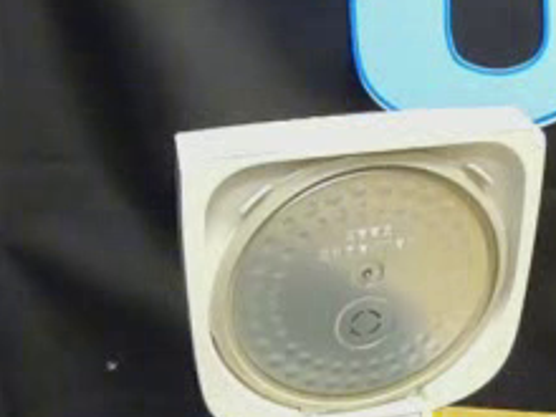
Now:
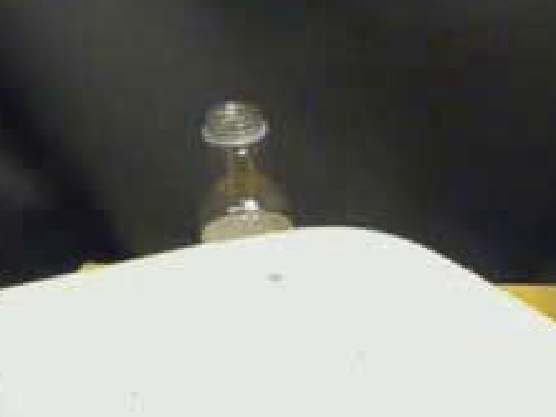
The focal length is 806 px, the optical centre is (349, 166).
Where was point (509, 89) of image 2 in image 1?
out of view
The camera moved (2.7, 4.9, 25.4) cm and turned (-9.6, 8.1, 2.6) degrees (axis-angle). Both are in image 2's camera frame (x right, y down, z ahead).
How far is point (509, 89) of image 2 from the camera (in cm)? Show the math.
Same point in image 1: out of view, so can't triangulate
Depth ≈ 63.7 cm
